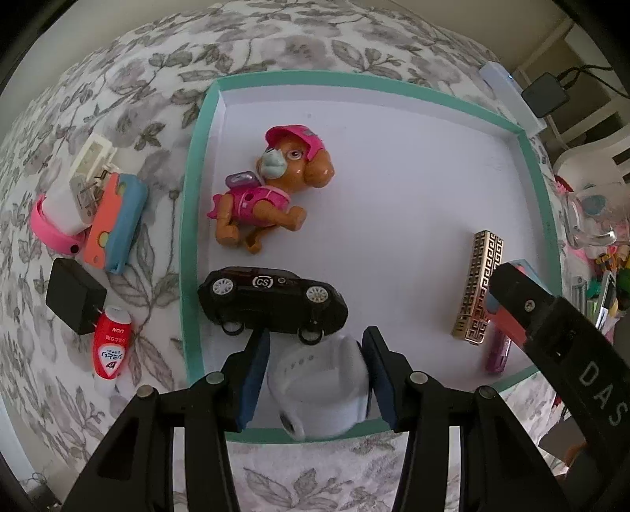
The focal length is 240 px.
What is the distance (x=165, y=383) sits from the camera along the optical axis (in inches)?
5.15

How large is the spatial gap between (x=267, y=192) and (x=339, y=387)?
0.10 meters

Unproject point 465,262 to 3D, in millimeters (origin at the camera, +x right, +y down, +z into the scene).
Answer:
(110, -6, 152)

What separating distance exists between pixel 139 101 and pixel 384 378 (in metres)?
0.28

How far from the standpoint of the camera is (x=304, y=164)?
0.12 metres

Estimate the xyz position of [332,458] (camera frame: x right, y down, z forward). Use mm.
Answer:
(13, 133, 134)

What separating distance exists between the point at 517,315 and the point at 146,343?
0.21 metres

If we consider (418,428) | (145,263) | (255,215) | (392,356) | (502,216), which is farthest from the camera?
(502,216)

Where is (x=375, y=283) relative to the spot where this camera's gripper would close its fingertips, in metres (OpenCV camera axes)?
(0.038, -0.027, 0.014)

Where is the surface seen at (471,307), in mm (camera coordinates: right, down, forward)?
(105, 24, 135)

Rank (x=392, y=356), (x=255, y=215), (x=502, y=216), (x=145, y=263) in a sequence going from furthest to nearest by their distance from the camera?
(x=502, y=216) → (x=145, y=263) → (x=255, y=215) → (x=392, y=356)

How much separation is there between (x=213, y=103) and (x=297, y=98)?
64mm

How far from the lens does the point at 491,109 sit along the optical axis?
0.584ft

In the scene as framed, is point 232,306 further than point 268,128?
No

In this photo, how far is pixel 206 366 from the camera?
0.408 ft

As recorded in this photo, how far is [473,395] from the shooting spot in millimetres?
63

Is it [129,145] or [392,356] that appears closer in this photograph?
[392,356]

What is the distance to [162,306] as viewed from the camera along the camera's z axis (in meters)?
0.14

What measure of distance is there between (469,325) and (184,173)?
0.22 meters

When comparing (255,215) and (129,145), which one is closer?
(255,215)

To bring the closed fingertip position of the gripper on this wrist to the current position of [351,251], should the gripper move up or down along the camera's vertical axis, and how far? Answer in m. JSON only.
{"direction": "up", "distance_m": 0.046}

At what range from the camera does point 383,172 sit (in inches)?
5.98

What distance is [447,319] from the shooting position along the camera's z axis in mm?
147

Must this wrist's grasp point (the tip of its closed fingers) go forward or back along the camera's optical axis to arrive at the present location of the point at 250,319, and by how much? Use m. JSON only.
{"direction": "back", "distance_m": 0.022}

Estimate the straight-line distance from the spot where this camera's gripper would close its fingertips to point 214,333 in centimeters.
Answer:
6.0

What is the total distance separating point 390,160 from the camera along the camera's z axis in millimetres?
153

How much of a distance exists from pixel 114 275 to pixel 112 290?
1.1cm
